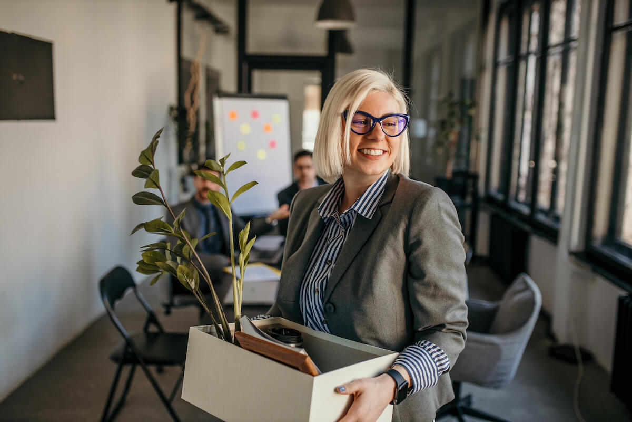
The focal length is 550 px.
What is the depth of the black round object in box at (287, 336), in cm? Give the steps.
Endpoints: (268, 330), (302, 340)
Actual size ≈ 8.5 cm
Size in pixels = √((302 − 268)² + (340 − 330)²) = 35 px
Distance = focal length × actual size / size in pixels = 550 × 8.5 / 35 = 133.6 cm
